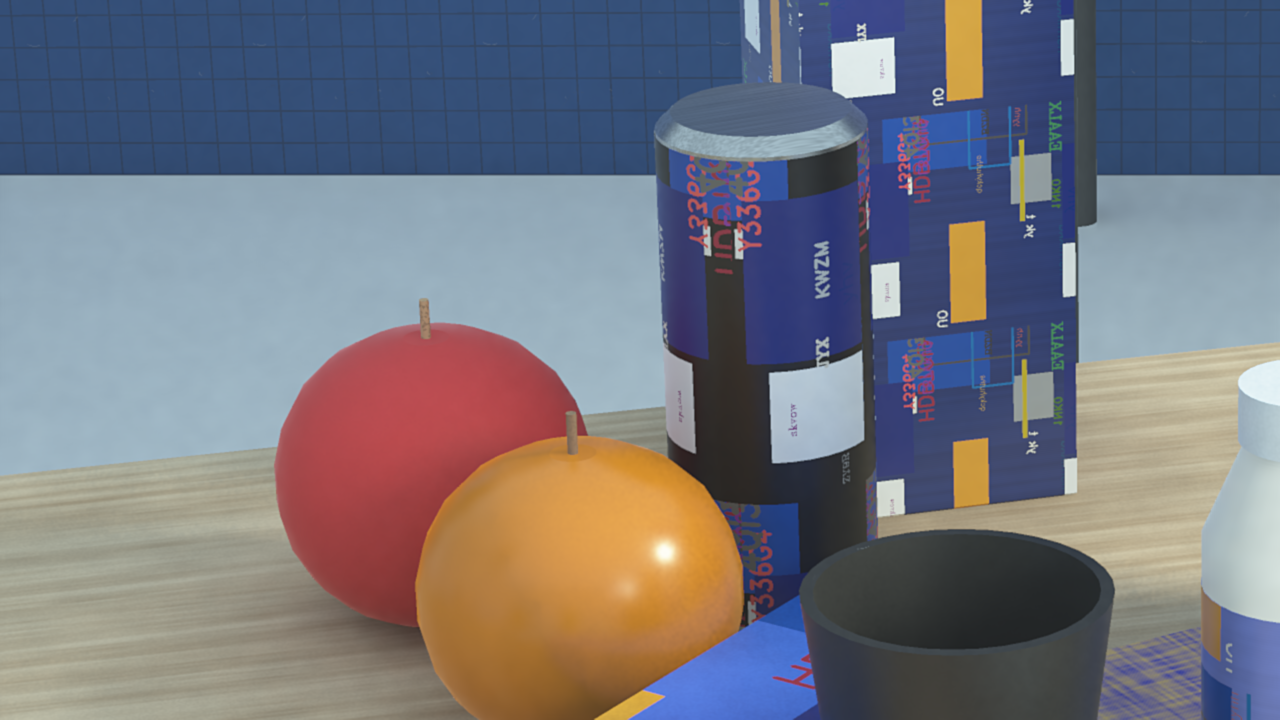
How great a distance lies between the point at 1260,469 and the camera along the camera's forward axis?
0.97 m

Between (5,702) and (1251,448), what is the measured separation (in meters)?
0.34

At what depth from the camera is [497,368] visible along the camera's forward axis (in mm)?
1130

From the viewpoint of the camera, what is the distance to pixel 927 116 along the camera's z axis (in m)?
1.17

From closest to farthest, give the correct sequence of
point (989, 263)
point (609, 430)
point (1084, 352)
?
point (989, 263), point (609, 430), point (1084, 352)

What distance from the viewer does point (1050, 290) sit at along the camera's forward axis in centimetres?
119.8

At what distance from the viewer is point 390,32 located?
3.43 m

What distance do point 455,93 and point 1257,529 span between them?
8.214ft

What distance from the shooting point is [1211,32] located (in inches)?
132.00

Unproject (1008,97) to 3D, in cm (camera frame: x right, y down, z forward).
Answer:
(9.7, -6.9, 117.7)

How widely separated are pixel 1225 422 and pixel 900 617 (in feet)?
0.95

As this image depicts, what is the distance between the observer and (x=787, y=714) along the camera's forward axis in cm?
102.0

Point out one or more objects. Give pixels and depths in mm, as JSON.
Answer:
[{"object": "can", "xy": [770, 322], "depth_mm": 1105}]

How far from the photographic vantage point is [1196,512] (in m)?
1.21

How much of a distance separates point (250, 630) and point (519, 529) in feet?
0.44

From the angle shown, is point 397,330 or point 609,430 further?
point 609,430

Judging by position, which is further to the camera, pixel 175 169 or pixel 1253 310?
pixel 175 169

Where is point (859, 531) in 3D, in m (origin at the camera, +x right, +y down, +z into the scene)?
(0.056, 0.043, 1.136)
